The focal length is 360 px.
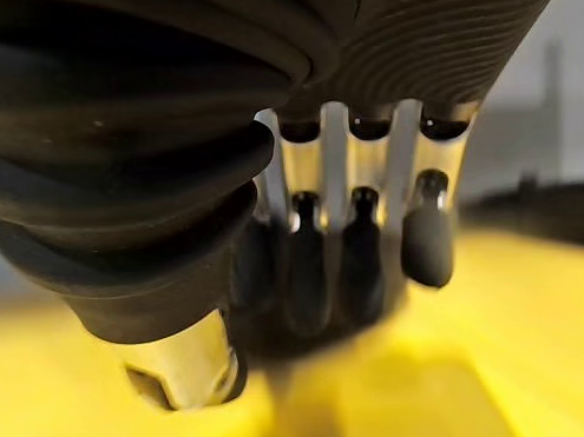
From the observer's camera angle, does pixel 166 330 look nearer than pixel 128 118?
No

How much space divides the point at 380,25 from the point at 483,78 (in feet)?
0.125

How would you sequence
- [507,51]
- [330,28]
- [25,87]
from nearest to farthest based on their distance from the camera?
[25,87] → [330,28] → [507,51]

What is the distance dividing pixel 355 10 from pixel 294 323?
0.314 feet

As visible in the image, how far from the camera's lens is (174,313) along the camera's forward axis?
71 millimetres

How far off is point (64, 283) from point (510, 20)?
0.099m

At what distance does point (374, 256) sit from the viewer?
125 mm

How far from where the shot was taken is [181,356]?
79 millimetres

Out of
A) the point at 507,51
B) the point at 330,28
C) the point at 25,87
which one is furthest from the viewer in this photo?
the point at 507,51

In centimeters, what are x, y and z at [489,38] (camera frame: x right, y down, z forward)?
(4.4, -4.0, 7.9)

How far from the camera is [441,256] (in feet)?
0.422

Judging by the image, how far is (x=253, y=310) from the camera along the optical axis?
4.97 inches

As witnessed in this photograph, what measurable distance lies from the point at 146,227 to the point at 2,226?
23 mm

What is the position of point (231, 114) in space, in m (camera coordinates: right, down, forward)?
(-0.010, -0.017, 0.061)

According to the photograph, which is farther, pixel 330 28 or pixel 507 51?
pixel 507 51

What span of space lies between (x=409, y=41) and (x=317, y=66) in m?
0.025

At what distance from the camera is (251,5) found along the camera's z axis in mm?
49

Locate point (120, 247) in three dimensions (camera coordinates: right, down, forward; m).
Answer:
(-0.027, 0.005, 0.059)

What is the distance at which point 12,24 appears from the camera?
40 millimetres

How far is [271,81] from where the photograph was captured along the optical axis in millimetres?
63

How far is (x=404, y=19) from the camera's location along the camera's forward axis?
7.2 cm

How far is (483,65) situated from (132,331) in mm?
98

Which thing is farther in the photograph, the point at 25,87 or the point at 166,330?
the point at 166,330
